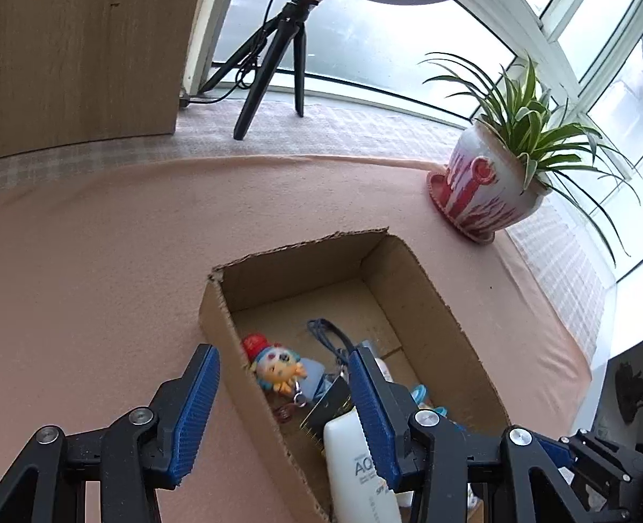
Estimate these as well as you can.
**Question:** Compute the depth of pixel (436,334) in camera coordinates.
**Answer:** 0.264 m

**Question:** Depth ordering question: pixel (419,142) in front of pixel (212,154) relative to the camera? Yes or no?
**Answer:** no

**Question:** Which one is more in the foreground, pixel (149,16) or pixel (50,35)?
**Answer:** pixel (50,35)

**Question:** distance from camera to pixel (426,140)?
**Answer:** 0.666 m

